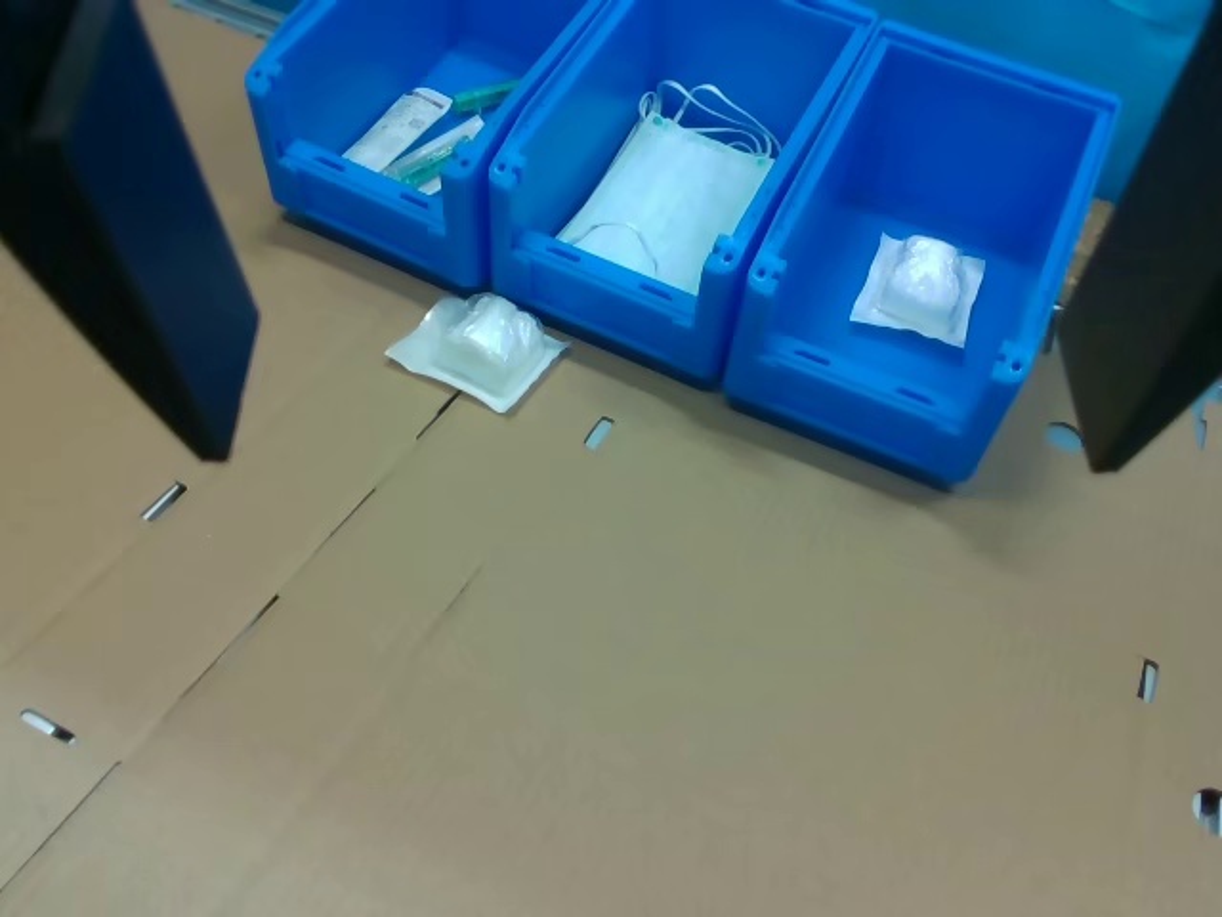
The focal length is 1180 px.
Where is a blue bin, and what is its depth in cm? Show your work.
Pixel: (957, 144)
Endpoints: (846, 449), (984, 54)
Apparent span = √((984 - 846)² + (449 - 54)²) = 418 px
True span ≈ 25.5 cm
Depth = focal length · true span / apparent span = 1180 · 25.5 / 418 = 72.0 cm
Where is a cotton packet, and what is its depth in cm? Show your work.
Pixel: (478, 344)
Endpoints: (447, 382), (514, 306)
Apparent span = √((514 - 447)² + (382 - 306)²) = 101 px
True span ≈ 5.9 cm
Depth = focal length · true span / apparent span = 1180 · 5.9 / 101 = 68.9 cm
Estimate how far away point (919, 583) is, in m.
0.632
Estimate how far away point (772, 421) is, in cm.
69.5
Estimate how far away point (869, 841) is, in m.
0.528
